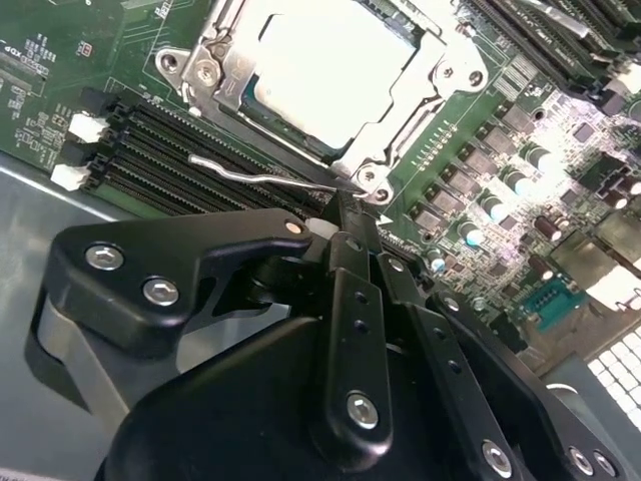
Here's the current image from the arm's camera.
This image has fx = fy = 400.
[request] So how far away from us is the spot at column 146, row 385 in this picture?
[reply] The camera is 64 millimetres from the spot at column 146, row 385.
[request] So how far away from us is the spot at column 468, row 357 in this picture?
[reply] The camera is 104 millimetres from the spot at column 468, row 357.
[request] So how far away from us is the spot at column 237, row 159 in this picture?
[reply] The camera is 154 millimetres from the spot at column 237, row 159.
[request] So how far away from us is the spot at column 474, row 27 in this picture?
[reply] The camera is 136 millimetres from the spot at column 474, row 27.
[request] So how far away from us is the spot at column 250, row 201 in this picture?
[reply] The camera is 163 millimetres from the spot at column 250, row 201.
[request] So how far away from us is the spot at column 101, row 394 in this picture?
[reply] The camera is 64 millimetres from the spot at column 101, row 394.
